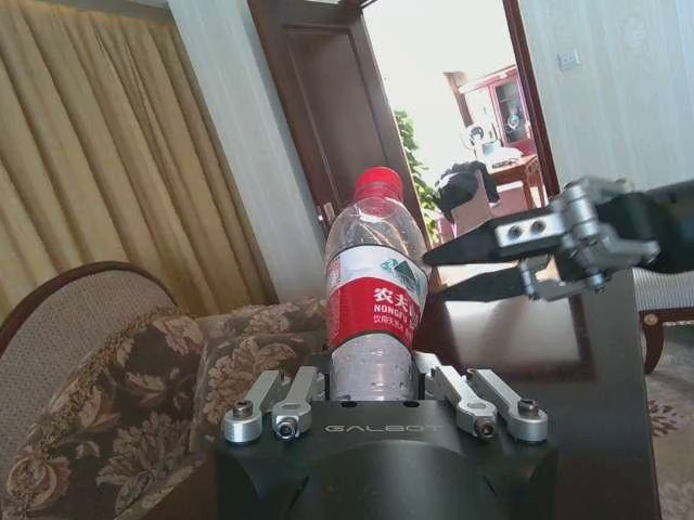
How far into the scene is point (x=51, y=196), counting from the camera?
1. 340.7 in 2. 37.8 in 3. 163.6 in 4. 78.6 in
4. 78.6 in
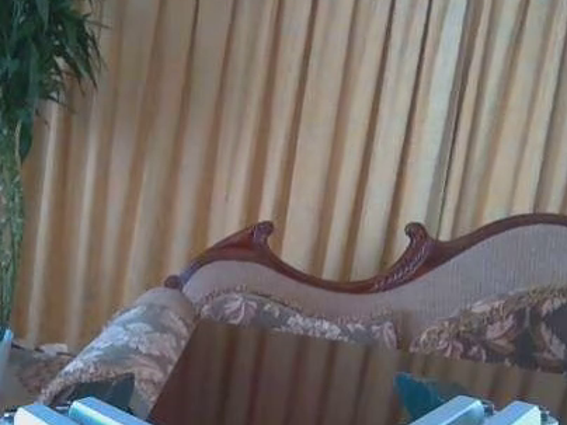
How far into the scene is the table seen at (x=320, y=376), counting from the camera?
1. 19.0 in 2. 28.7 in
2. 28.7 in
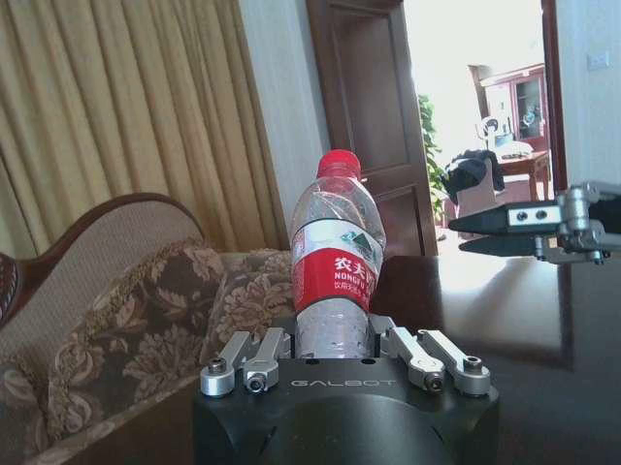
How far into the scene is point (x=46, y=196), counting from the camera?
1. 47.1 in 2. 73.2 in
2. 73.2 in
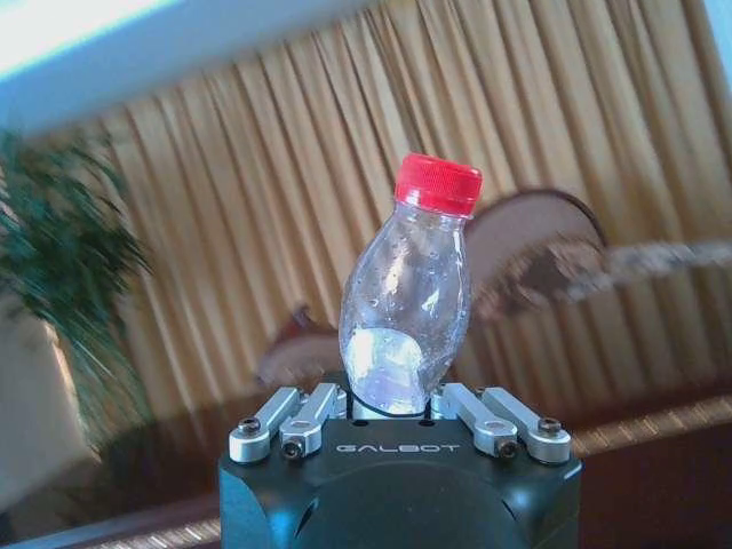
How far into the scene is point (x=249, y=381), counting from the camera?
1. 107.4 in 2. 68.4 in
1. 107.4 in
